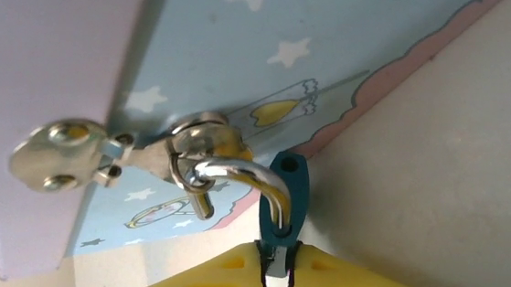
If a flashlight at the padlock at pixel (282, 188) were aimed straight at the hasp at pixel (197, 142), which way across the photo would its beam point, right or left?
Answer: Left.
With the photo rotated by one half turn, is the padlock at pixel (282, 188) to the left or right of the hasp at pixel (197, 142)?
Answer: Left.
